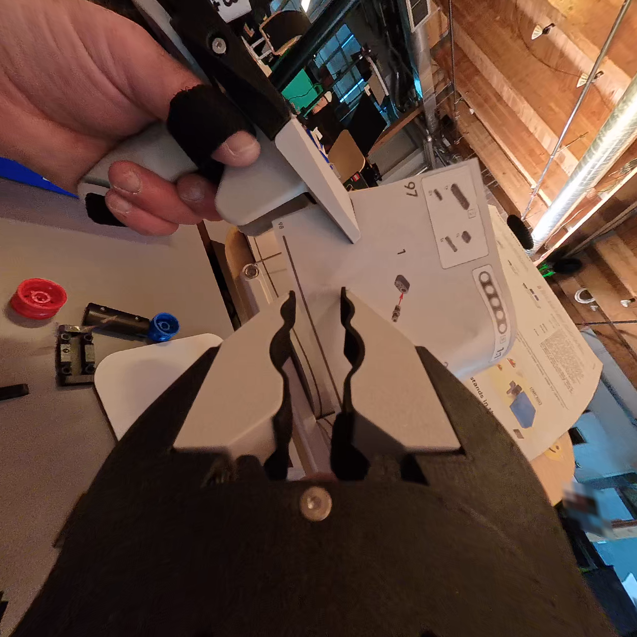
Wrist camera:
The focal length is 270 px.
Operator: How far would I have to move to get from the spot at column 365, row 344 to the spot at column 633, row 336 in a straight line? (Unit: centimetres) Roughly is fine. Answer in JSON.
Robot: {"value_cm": 697}
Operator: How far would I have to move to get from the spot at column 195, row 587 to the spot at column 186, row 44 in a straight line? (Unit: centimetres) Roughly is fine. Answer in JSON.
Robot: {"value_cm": 18}
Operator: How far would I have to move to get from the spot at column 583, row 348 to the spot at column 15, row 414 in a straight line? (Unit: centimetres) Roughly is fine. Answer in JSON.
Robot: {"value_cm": 60}
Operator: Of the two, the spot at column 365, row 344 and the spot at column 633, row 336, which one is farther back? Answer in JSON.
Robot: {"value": "spot at column 633, row 336"}
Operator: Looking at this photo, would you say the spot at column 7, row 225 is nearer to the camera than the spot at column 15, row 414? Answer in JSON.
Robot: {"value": false}
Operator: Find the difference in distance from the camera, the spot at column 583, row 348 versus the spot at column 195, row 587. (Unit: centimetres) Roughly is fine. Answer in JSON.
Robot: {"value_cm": 32}
